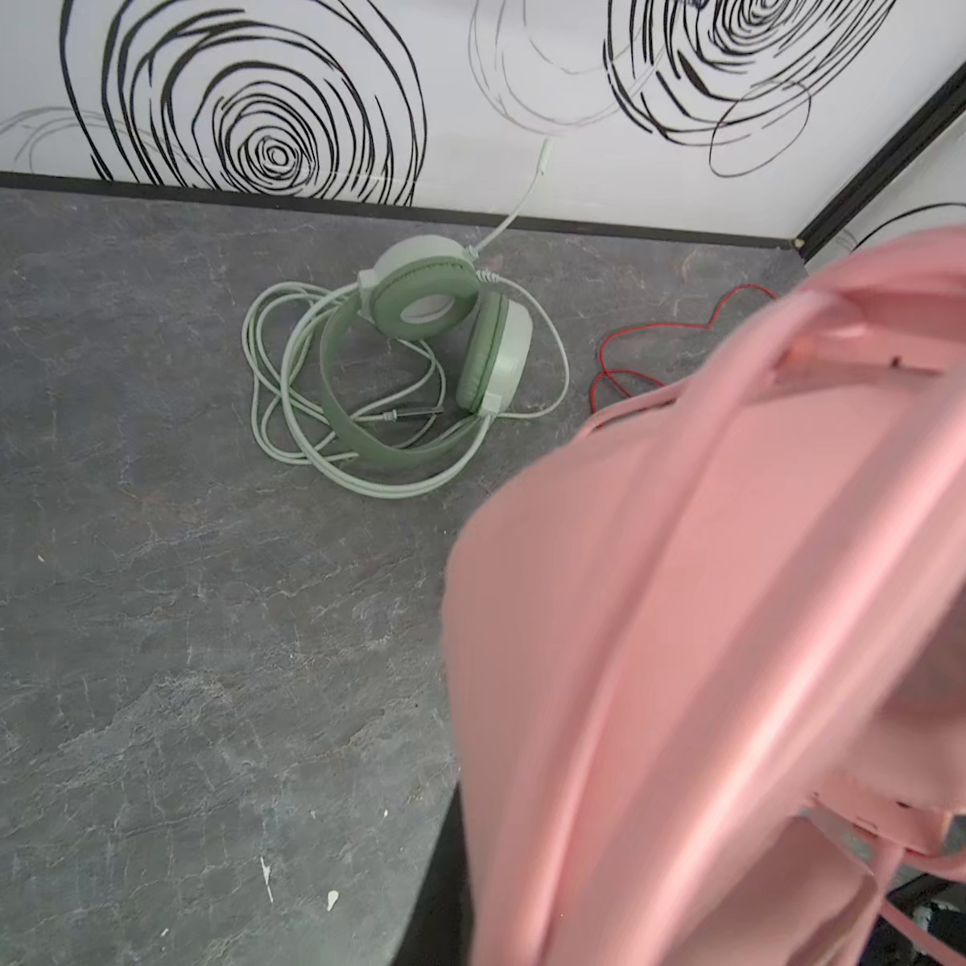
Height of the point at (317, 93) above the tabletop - 7.9 centimetres
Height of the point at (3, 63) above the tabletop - 6.7 centimetres
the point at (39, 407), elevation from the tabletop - 0.0 centimetres
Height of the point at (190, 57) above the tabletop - 9.2 centimetres
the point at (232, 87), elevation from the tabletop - 7.4 centimetres
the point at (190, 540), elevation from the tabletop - 0.0 centimetres
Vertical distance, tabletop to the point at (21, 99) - 4.1 centimetres
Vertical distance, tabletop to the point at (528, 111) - 9.6 centimetres
